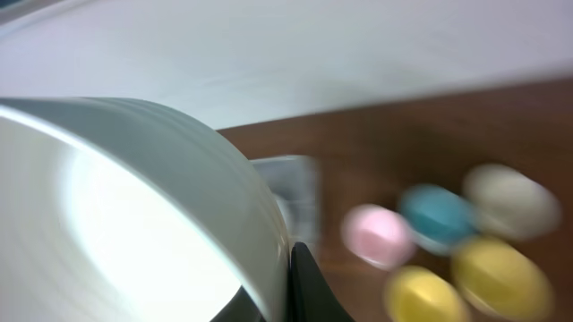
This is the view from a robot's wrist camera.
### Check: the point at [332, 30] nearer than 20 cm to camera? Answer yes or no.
no

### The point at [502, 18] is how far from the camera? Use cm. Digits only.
44.9

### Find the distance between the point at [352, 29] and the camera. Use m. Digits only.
0.452

